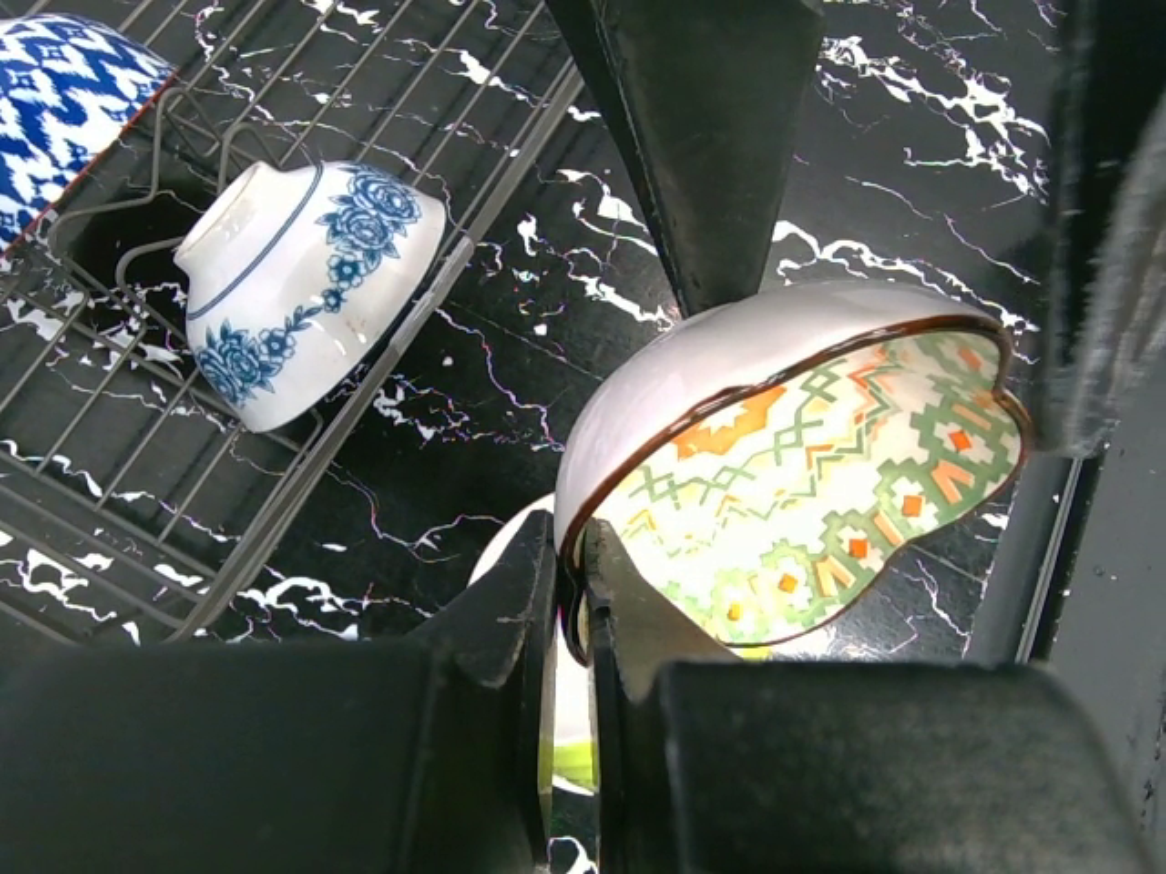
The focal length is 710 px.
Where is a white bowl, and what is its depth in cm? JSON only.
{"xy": [305, 259], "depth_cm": 23.3}
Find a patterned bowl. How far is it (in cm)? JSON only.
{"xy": [811, 426], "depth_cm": 16.8}
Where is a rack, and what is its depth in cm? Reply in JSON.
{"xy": [148, 505], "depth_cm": 31.7}
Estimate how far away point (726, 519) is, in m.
0.172
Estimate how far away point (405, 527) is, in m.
0.327
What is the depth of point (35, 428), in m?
0.319
